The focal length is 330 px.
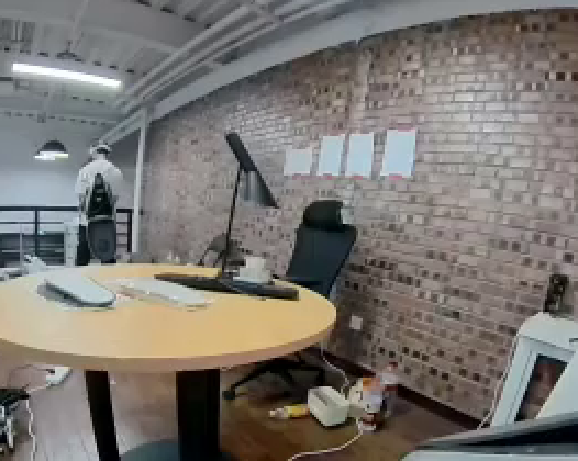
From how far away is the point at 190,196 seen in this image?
4.126m

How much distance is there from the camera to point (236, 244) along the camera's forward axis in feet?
10.859

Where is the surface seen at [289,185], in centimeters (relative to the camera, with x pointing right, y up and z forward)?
(-0.2, 37.3, 280.7)

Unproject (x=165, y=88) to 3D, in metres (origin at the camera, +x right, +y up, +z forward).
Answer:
(-1.740, 2.067, 4.727)

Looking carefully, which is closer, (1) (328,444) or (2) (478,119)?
(1) (328,444)

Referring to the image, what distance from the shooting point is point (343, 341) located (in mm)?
2217

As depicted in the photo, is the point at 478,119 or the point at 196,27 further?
the point at 196,27

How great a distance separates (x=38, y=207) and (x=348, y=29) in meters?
4.343

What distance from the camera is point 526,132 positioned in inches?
59.57

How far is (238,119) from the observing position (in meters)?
3.481

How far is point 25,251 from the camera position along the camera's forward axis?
13.411 feet

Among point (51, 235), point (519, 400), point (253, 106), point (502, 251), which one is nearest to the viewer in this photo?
point (519, 400)

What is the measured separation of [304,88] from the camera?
9.114 ft

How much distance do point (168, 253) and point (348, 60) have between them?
10.907 ft

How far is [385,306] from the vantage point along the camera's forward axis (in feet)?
6.591

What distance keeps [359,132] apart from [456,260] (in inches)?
43.85

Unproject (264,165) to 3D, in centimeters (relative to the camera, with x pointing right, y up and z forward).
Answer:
(-21.7, 58.4, 306.6)

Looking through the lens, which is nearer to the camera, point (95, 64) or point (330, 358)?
point (330, 358)

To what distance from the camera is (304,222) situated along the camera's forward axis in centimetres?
217.2

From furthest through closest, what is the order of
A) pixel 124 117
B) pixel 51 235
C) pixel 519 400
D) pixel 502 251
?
pixel 124 117
pixel 51 235
pixel 502 251
pixel 519 400

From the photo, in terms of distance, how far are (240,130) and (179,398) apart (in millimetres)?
3032

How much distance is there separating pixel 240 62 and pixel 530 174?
3.080 m

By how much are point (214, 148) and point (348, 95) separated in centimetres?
183.3
